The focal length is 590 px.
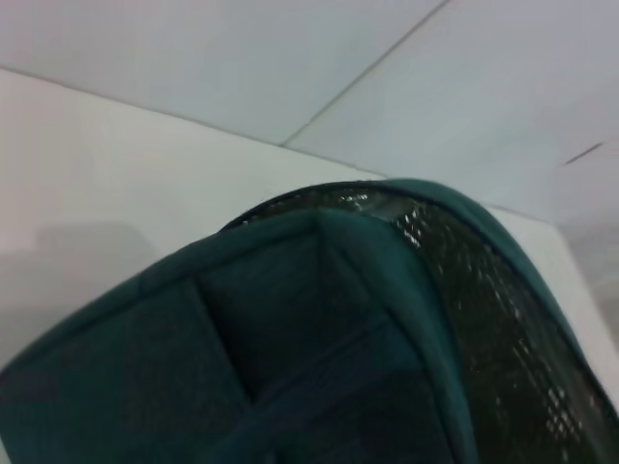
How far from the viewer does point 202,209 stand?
0.39 metres

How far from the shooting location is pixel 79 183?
33.5cm

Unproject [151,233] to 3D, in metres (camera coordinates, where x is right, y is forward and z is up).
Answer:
(-0.091, 0.354, 0.001)

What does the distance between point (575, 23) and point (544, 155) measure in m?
0.23

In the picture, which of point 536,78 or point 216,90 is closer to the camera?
point 216,90

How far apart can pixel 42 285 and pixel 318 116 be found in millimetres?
258

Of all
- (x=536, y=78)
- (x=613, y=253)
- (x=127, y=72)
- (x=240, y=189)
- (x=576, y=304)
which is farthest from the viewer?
(x=613, y=253)

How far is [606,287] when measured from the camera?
1414 mm

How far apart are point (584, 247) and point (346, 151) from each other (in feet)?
2.28

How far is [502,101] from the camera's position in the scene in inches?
20.57

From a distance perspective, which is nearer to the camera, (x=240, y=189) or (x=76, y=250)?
(x=76, y=250)

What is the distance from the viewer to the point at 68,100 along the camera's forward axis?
360 mm

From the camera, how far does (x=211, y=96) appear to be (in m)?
0.41

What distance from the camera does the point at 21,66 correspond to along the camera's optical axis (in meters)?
0.34

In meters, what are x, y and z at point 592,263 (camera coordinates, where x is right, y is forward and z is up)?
(0.568, 1.169, -0.056)

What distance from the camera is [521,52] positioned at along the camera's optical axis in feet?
1.52

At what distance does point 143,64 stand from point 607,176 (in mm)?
627

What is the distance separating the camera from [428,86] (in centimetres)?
47.3

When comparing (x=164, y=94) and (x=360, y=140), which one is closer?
(x=164, y=94)

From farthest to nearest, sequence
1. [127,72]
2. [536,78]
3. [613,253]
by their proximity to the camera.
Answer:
[613,253]
[536,78]
[127,72]

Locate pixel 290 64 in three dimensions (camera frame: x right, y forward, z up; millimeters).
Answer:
(-9, 405, 117)

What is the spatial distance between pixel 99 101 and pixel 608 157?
58.8 centimetres

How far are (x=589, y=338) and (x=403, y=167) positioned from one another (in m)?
0.39
